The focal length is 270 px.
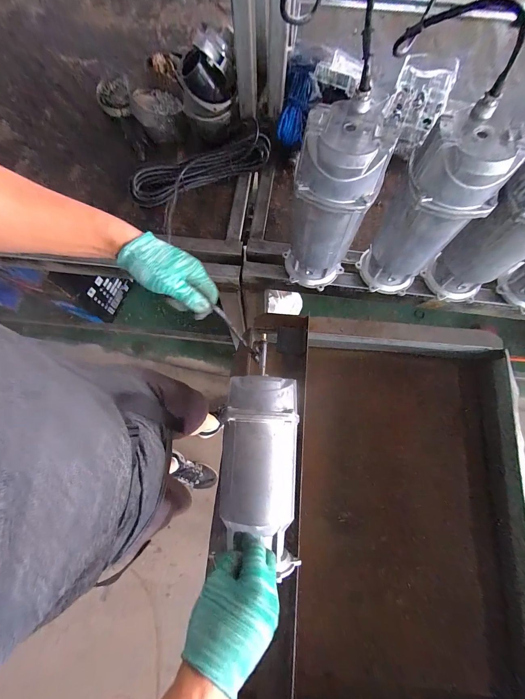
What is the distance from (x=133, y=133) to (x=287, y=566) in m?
1.094

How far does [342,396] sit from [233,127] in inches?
31.00

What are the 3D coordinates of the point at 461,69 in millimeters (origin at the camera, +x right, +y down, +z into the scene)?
(572, -798, 837)

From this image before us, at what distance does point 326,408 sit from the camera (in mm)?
828

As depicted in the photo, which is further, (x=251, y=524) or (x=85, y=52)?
(x=85, y=52)

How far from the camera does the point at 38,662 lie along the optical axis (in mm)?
1124

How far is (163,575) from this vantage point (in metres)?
1.111

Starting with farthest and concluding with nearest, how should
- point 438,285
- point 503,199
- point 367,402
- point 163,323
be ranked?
point 163,323
point 367,402
point 438,285
point 503,199

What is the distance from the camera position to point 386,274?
0.604 metres

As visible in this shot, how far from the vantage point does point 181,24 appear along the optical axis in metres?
0.937

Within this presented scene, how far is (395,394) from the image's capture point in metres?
0.754

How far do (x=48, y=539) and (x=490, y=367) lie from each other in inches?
32.35

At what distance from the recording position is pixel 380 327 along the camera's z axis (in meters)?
0.614

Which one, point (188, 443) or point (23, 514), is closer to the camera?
point (23, 514)

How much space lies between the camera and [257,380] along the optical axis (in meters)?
0.451

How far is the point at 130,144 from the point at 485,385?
45.53 inches

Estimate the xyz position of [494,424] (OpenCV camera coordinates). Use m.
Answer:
(0.528, 0.175, 0.619)

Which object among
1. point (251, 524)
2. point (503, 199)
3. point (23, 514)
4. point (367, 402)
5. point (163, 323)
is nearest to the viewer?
point (23, 514)

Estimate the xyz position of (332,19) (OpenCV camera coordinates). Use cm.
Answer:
(22.8, -107.3, 95.9)

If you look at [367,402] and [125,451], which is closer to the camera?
[125,451]

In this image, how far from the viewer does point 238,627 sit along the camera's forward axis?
0.828ft

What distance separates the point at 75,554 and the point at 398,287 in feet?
2.314

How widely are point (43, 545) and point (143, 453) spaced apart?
6.06 inches
